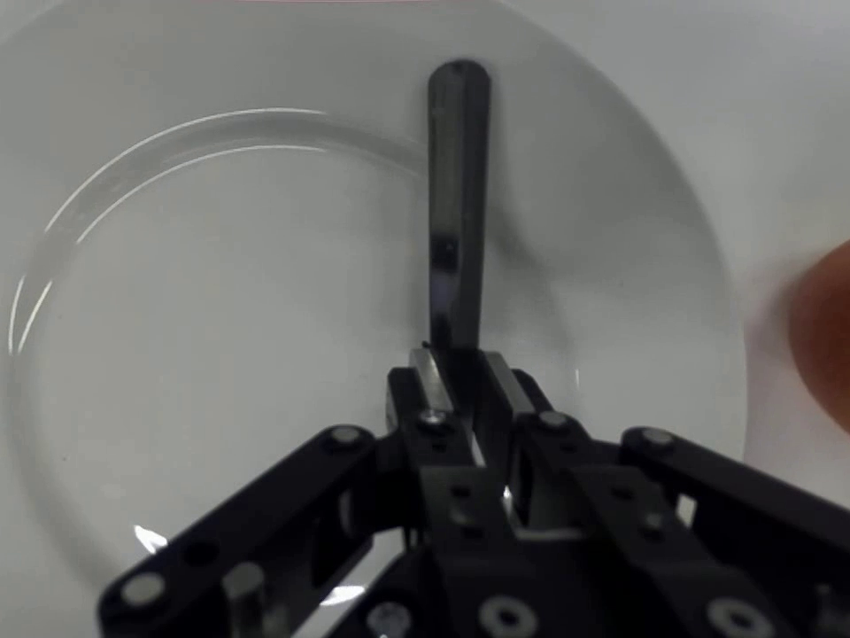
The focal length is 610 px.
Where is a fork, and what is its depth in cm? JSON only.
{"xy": [459, 195], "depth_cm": 16.8}
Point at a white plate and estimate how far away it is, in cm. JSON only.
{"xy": [241, 311], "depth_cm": 19.2}
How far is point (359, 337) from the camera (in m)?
0.190
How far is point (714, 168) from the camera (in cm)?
18.2
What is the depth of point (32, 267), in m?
0.194
